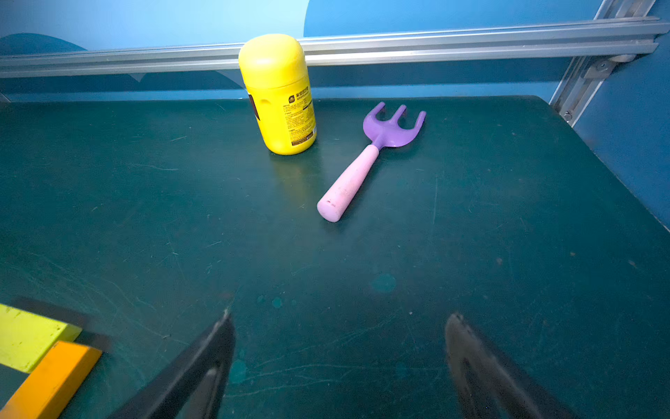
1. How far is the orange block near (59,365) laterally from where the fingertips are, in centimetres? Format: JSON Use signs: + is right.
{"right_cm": -19}
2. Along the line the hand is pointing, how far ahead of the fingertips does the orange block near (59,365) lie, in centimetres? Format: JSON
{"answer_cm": 3}
